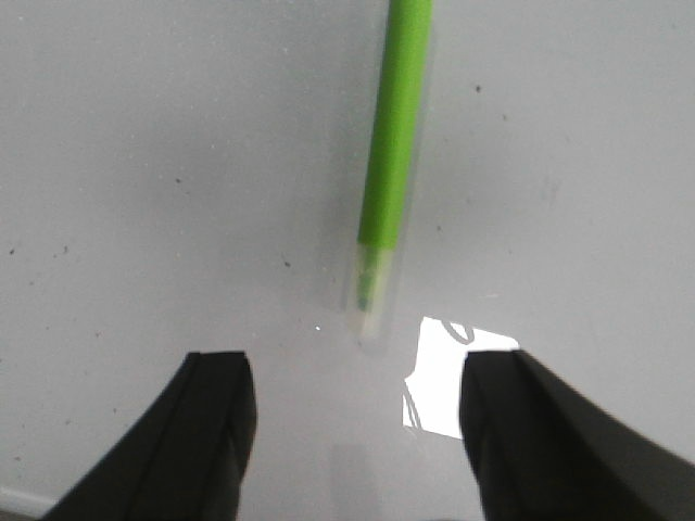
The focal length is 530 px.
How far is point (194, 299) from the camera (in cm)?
22.7
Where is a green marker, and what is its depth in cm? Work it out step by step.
Position in the image: (384, 185)
Edges: (370, 153), (409, 158)
Size in the image = √((409 − 370)² + (158 − 153)²) = 39 px
True size ≈ 1.5 cm
Distance = focal length × true size / size in the image = 530 × 1.5 / 39 = 20.4 cm
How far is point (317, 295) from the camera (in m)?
0.224
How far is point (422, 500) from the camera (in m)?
0.231
